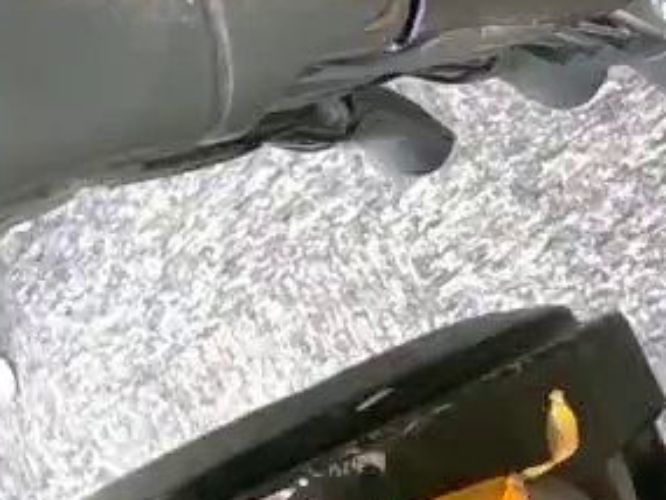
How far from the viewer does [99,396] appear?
1.985 feet

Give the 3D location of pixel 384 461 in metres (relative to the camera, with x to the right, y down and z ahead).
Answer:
(0.004, 0.019, 0.088)

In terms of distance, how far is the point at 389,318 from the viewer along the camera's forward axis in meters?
0.462

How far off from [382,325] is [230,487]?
0.376 metres

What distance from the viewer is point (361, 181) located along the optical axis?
1.513 ft

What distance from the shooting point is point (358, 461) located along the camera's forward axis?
0.087 m

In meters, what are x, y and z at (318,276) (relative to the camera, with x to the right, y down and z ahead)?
(-0.005, 0.013, 0.484)

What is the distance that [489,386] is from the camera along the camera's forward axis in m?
0.093

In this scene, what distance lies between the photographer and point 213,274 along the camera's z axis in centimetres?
52.8

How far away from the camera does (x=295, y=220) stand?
1.602 ft

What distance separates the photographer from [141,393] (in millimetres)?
582

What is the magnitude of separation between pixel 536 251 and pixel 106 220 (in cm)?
25.8

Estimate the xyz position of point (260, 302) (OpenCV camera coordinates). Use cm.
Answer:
(-3.3, 2.7, 51.1)

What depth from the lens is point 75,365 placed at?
614mm

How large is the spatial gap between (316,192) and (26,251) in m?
0.222
